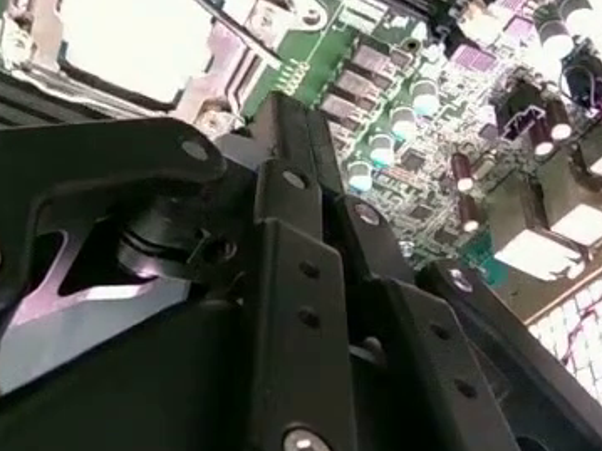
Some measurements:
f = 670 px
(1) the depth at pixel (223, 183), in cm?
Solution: ~11.7cm
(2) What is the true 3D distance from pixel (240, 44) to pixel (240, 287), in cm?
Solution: ~12.8cm
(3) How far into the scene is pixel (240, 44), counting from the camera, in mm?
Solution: ~205mm
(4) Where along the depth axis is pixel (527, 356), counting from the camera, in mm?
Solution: ~113mm
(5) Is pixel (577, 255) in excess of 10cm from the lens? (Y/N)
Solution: Y
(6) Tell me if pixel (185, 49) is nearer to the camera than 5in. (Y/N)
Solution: N
